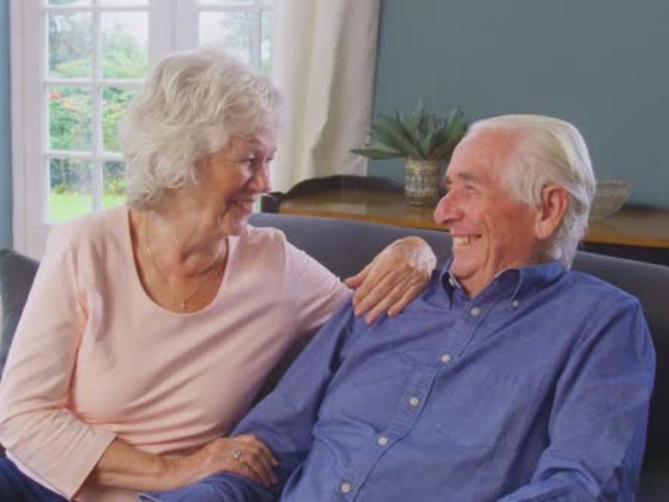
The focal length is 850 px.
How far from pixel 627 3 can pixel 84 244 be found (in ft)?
6.65

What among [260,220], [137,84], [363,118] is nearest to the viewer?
[260,220]

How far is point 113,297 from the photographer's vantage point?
144cm

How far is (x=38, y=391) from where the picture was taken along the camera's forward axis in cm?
137

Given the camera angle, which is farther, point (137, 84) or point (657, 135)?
point (137, 84)

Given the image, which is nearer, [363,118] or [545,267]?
[545,267]

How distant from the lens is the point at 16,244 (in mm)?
3941

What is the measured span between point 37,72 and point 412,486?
10.3ft

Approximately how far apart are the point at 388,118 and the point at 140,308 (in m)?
1.48

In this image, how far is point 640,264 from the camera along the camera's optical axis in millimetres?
1502

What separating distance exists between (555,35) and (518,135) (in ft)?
5.17

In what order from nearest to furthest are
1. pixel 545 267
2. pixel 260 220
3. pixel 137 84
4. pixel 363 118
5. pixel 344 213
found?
pixel 545 267, pixel 260 220, pixel 344 213, pixel 363 118, pixel 137 84

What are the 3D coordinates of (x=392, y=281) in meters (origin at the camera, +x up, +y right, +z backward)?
(-0.05, 0.10, -1.48)

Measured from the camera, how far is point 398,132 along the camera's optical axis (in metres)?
2.69

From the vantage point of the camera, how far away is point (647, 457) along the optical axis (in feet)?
4.57

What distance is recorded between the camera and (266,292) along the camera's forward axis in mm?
1509

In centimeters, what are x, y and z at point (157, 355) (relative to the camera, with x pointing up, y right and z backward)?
(-18, -30, -143)

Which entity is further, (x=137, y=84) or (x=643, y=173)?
(x=137, y=84)

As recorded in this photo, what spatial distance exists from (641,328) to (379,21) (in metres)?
2.02

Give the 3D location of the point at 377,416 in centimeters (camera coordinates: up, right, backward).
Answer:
(-27, 7, -138)

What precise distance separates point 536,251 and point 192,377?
624 millimetres

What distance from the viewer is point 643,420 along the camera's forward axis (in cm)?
119

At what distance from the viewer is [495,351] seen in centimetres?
133
